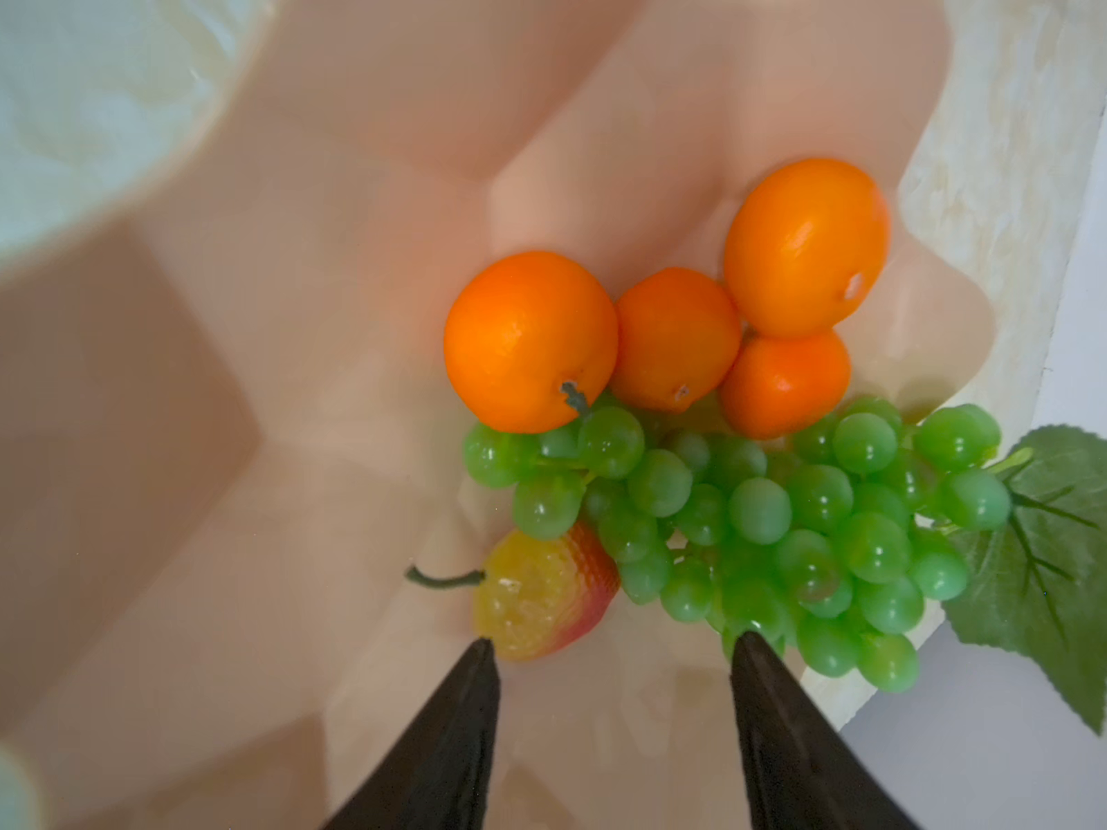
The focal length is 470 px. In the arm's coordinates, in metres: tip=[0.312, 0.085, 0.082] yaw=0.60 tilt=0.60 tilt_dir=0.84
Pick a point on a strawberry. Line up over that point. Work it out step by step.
Strawberry: pixel (537, 604)
Going straight down, the gripper lands at: (537, 554)
Offset right in the image: about -0.002 m
Offset up in the image: about -0.014 m
Image right, in the arm's axes = (cos(yaw), sin(yaw)) = (cos(0.60), sin(0.60)) = (0.825, 0.565)
Image up, in the arm's axes = (-sin(yaw), cos(yaw)) = (-0.565, 0.825)
Move = offset right * image right + offset up * image up = -0.002 * (0.825, 0.565) + (-0.014) * (-0.565, 0.825) = (0.006, -0.013) m
Goal = tip + move = (0.312, 0.085) + (0.006, -0.013) = (0.318, 0.072) m
Length of the move = sqrt(0.006^2 + (-0.013)^2) = 0.014 m
Lined up to begin with (within 0.02 m)? 0.014 < 0.02, so yes
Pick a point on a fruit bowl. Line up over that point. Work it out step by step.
Fruit bowl: pixel (257, 360)
Going straight down, the gripper lands at: (537, 554)
Offset right in the image: about -0.052 m
Offset up in the image: about 0.057 m
Image right, in the arm's axes = (cos(yaw), sin(yaw)) = (cos(0.60), sin(0.60)) = (0.825, 0.565)
Image up, in the arm's axes = (-sin(yaw), cos(yaw)) = (-0.565, 0.825)
Move = offset right * image right + offset up * image up = -0.052 * (0.825, 0.565) + 0.057 * (-0.565, 0.825) = (-0.075, 0.018) m
Goal = tip + move = (0.312, 0.085) + (-0.075, 0.018) = (0.237, 0.103) m
Length of the move = sqrt((-0.075)^2 + 0.018^2) = 0.077 m
Lined up to begin with (within 0.02 m)? 0.077 >= 0.02, so no
